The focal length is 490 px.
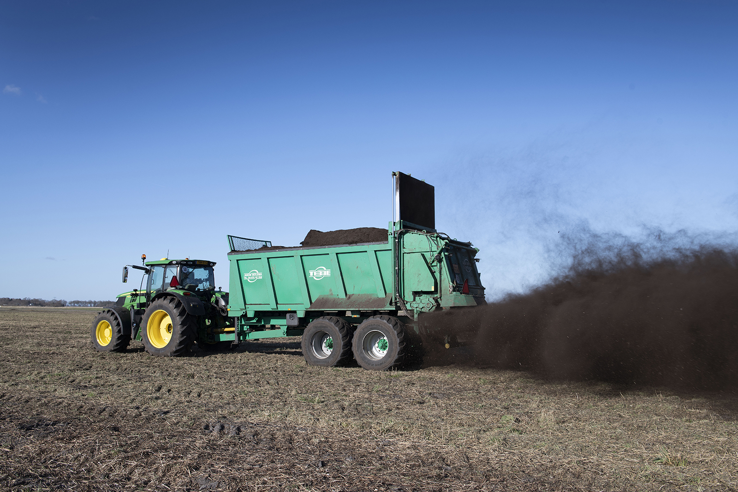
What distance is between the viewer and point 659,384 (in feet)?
22.4

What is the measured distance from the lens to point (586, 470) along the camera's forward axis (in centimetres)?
387

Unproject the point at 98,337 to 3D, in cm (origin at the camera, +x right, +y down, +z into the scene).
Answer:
(-703, 237, 1273)

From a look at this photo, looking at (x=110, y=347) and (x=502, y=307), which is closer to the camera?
(x=502, y=307)

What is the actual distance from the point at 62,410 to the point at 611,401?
6.84 metres

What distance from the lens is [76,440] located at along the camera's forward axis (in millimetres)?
4617

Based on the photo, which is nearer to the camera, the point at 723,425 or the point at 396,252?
the point at 723,425

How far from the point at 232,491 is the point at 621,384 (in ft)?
19.5

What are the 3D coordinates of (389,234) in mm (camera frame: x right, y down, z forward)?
(401, -226, 9594)

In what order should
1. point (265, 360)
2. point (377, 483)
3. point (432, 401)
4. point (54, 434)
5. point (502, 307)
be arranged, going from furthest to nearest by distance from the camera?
point (265, 360), point (502, 307), point (432, 401), point (54, 434), point (377, 483)

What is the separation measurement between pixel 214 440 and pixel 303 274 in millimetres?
5960

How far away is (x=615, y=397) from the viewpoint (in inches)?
262

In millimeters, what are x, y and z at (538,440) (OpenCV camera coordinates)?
(1617, 1857, 4680)

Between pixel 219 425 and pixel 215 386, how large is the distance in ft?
8.61

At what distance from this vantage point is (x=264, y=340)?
17.2m

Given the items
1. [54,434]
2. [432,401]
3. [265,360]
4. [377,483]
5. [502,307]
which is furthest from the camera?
[265,360]

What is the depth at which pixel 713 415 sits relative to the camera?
5555 millimetres

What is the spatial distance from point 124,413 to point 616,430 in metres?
5.44

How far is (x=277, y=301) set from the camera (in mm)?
10898

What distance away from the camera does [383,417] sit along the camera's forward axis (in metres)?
5.61

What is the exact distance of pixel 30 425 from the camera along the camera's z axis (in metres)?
5.18

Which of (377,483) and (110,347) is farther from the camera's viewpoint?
(110,347)

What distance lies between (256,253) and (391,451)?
7438 mm
